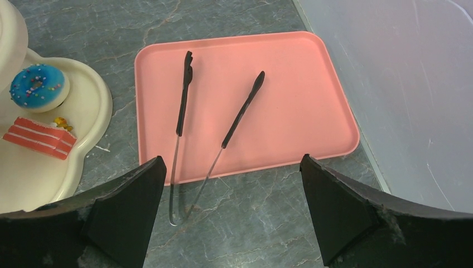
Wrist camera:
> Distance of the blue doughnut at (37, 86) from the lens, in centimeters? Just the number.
31.2
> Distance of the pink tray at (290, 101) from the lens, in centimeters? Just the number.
36.7
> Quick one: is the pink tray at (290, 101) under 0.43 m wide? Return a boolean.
true
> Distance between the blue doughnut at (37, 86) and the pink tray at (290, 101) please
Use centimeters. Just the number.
34.6
